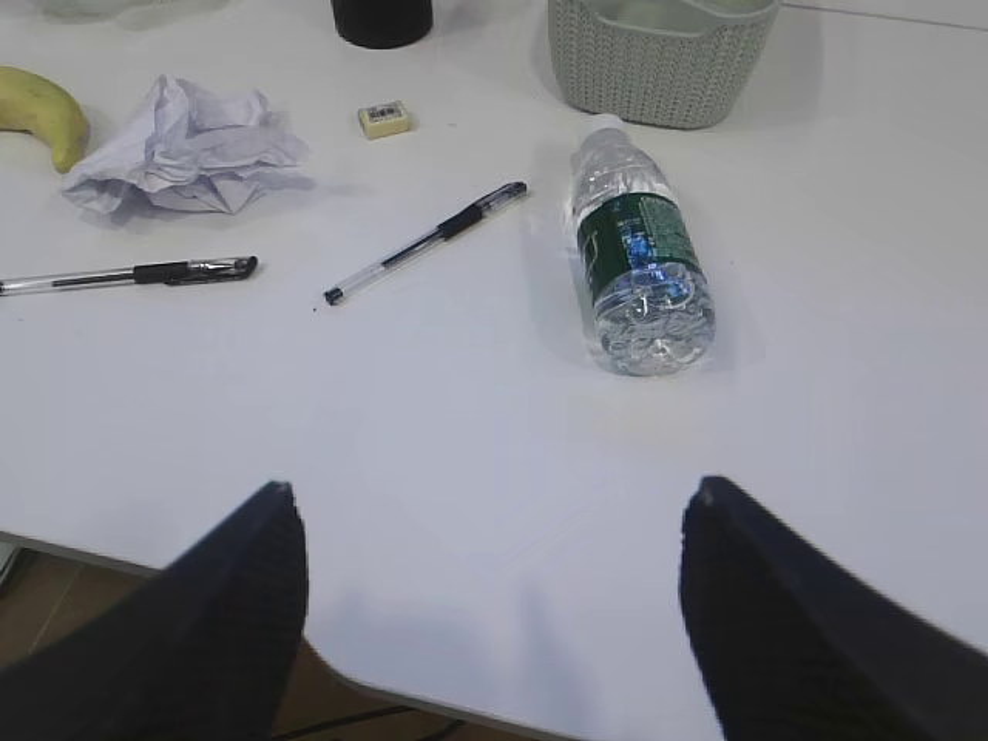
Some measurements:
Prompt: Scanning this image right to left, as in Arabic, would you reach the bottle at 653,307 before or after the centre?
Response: before

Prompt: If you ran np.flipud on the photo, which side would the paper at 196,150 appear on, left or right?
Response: left

